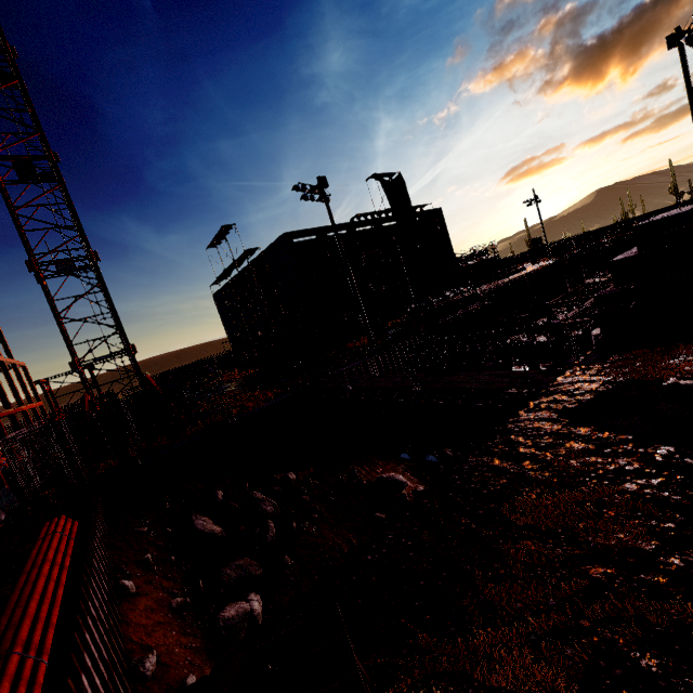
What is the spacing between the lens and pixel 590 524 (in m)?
4.21

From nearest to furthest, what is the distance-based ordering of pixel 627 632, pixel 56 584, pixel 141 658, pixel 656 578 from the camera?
1. pixel 627 632
2. pixel 656 578
3. pixel 56 584
4. pixel 141 658

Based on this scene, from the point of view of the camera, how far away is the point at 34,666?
4301 mm

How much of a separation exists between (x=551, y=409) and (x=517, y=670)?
5.58m

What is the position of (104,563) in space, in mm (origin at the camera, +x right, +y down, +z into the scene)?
(-6417, 5757, 9188)

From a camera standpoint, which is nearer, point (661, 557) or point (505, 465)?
point (661, 557)

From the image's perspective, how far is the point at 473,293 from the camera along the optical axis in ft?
92.8

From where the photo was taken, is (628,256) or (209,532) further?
(209,532)

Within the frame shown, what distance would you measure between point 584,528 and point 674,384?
441 cm

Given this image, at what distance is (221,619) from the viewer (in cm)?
878

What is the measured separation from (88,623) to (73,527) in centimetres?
314

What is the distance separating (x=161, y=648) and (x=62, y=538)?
3.49 meters

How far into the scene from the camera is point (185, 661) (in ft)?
26.3

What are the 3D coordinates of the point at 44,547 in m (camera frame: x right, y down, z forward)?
(-6.23, 4.15, 7.16)

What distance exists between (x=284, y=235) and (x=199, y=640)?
30049mm

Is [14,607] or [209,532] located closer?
[14,607]

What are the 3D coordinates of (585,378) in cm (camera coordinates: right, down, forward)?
(577, 77, 837)

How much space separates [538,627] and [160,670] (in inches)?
336

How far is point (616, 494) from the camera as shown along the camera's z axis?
4.46 meters

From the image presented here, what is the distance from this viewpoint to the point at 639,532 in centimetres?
385

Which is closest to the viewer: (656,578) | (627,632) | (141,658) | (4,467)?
(627,632)

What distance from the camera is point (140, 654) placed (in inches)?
305

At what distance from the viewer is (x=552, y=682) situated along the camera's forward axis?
2.84 meters
